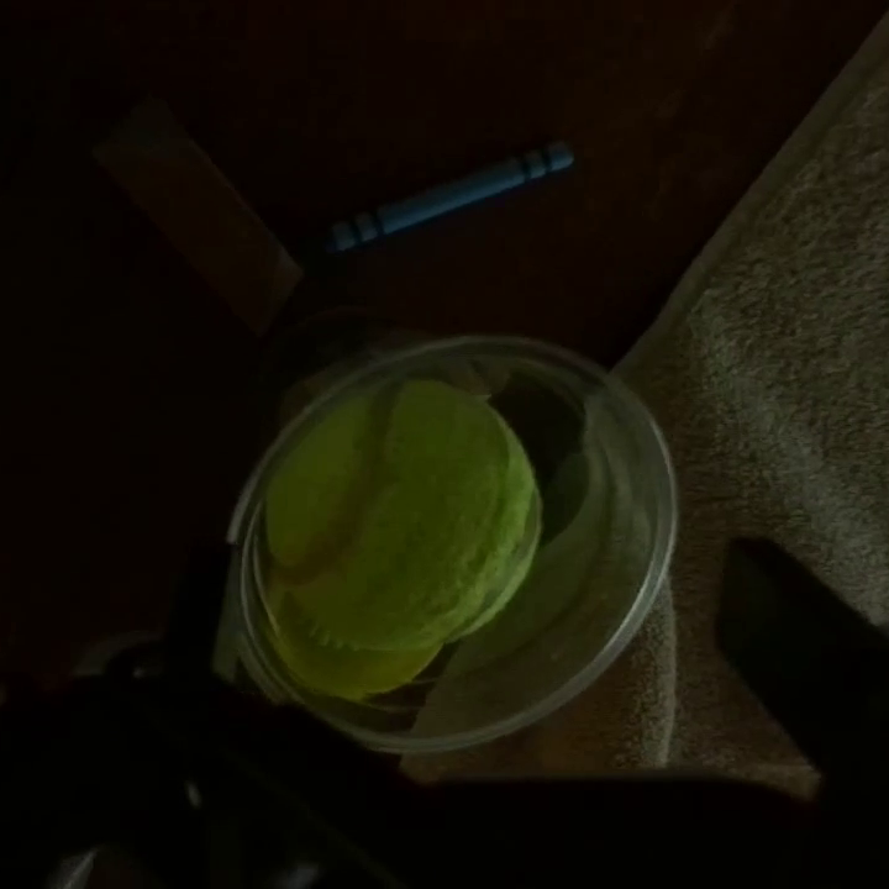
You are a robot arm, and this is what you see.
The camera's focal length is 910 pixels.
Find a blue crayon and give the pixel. column 450, row 199
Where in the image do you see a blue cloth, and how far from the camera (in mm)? no blue cloth in view
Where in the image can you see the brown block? column 203, row 215
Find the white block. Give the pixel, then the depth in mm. not in the image
